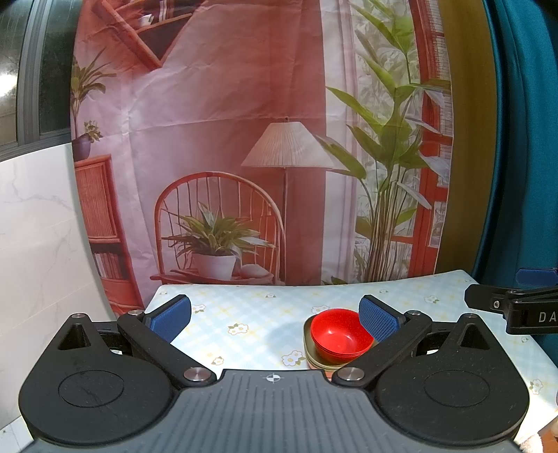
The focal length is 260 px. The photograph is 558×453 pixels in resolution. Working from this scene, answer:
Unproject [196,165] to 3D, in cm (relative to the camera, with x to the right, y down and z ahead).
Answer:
(-21.2, -19.1, 68.7)

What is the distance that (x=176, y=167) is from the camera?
69.3 cm

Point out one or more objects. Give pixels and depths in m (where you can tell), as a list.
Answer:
- red bowls (340,340): 0.459 m
- white marble-look wall (34,226)

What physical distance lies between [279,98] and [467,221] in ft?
2.440

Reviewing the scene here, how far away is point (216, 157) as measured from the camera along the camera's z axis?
675 millimetres

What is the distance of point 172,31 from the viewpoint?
53.5 cm

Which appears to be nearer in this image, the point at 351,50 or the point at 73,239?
the point at 351,50

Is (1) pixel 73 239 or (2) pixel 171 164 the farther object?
(1) pixel 73 239

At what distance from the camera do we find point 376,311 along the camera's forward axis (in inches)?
4.54

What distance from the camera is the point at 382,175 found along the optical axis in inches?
25.77

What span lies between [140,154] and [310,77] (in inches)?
20.87

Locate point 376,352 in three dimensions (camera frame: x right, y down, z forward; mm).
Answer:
(32, 36, 69)

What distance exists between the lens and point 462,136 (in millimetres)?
621

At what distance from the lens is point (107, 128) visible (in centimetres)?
65.2

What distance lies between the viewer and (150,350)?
0.069 m

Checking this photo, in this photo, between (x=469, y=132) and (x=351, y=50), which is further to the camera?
(x=469, y=132)

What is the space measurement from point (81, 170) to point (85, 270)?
45.7 cm

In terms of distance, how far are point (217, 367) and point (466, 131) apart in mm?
952
